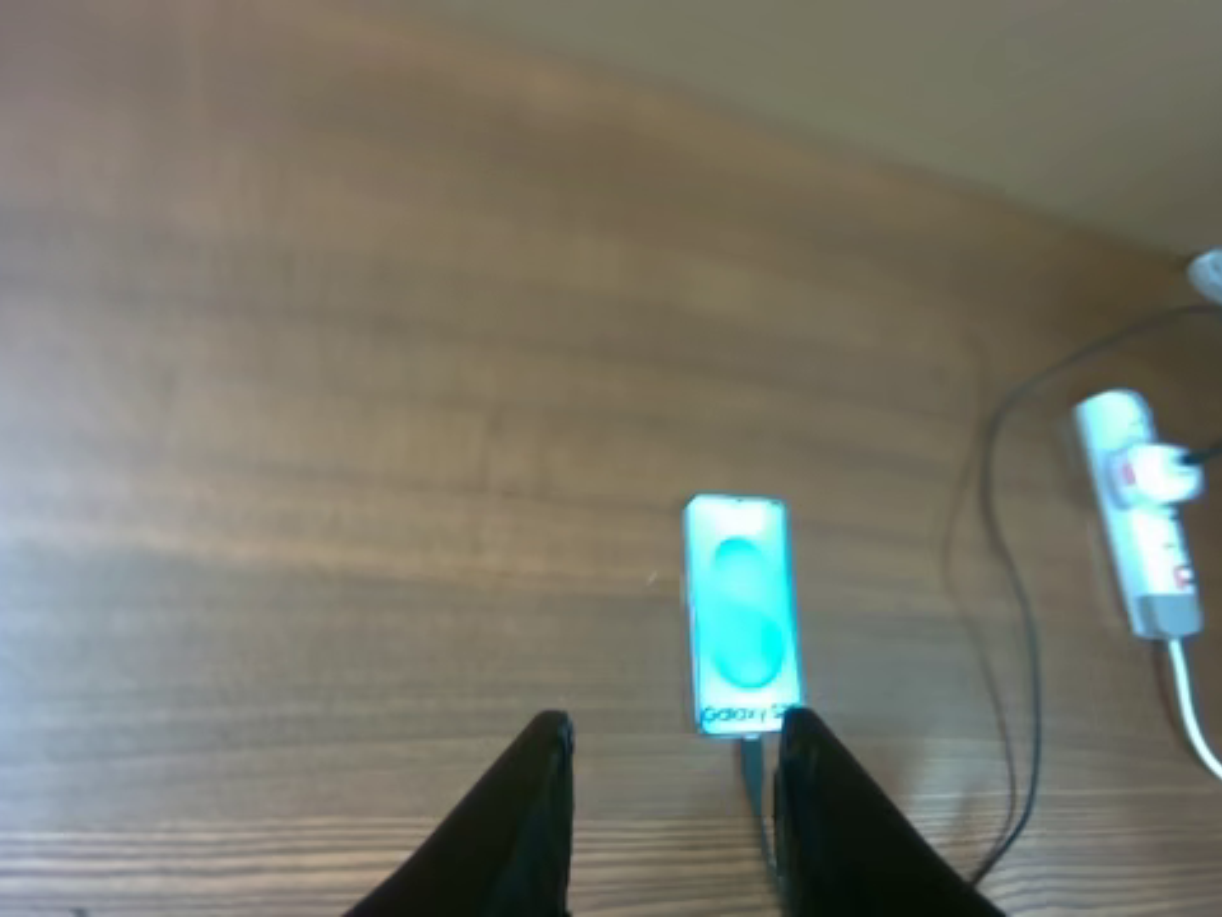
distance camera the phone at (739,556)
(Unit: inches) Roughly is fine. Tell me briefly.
Looking through the camera, the phone at (739,556) is about 20 inches away.
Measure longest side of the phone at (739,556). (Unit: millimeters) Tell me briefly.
Judging from the image, the phone at (739,556) is about 144 millimeters long.
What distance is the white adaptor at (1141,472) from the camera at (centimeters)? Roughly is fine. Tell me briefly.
Along the camera's viewing axis, the white adaptor at (1141,472) is 64 centimeters out.
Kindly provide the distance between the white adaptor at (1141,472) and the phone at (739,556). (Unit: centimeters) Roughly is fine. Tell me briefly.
Straight-line distance, the white adaptor at (1141,472) to the phone at (739,556): 35 centimeters.
